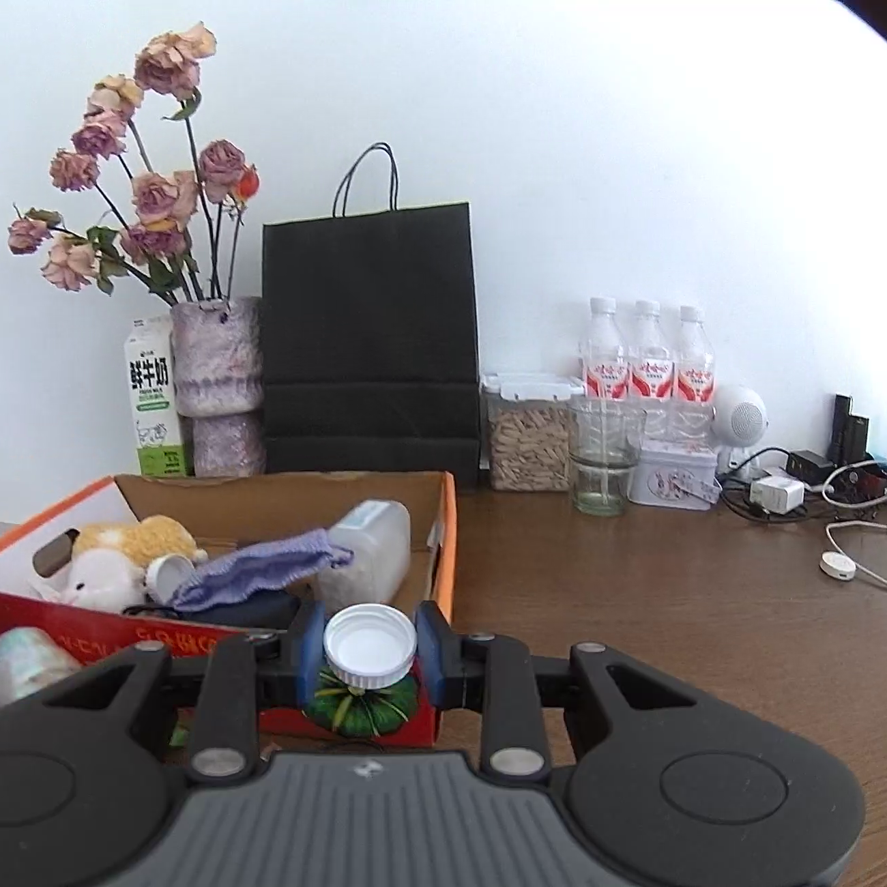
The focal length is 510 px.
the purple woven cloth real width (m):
0.023
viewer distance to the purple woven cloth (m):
0.254
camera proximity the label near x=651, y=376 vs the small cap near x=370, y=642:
small cap
